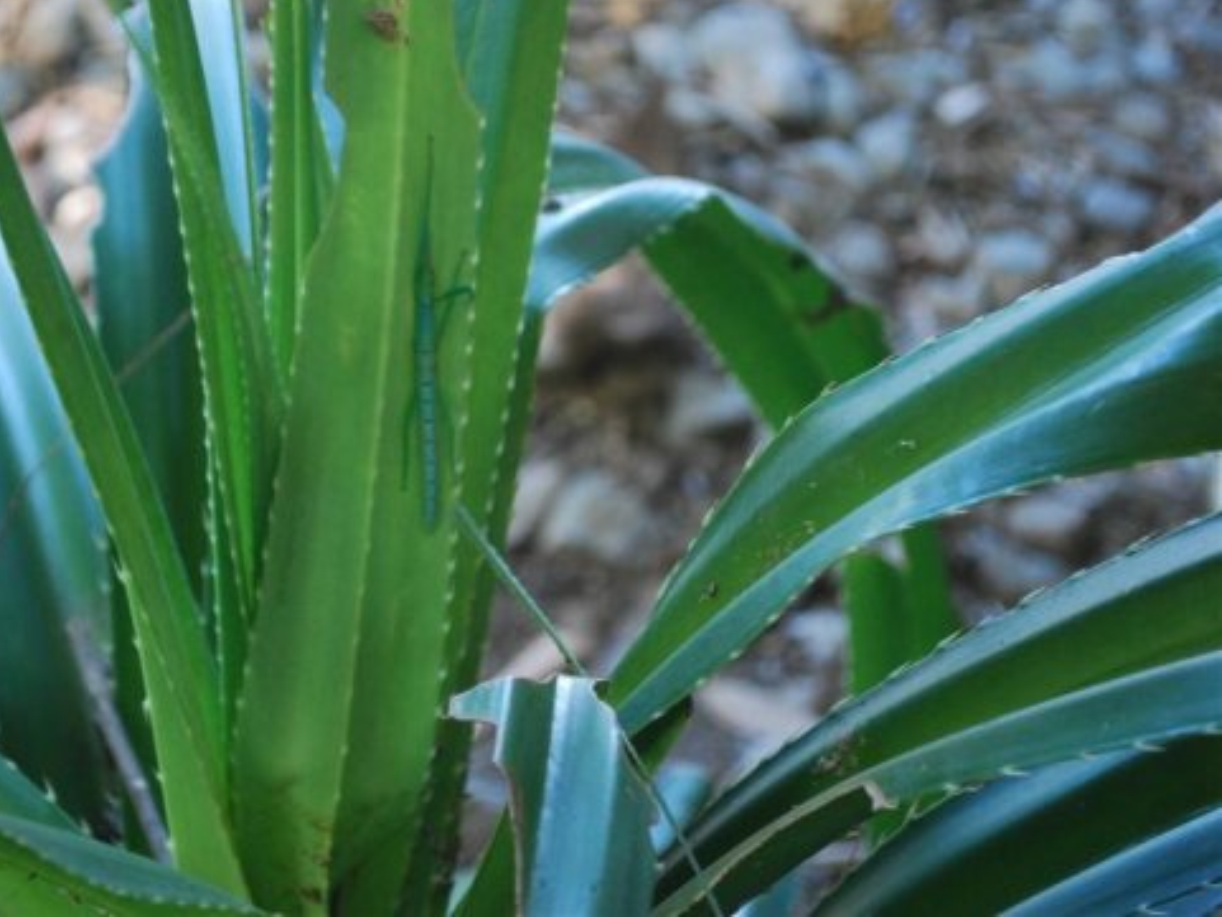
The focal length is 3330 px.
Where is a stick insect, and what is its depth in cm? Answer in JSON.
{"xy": [428, 359], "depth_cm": 99.6}
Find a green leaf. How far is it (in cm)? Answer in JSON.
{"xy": [3, 486], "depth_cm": 127.0}
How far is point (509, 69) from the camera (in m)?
1.10
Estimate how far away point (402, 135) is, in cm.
97.1
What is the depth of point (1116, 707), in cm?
94.0
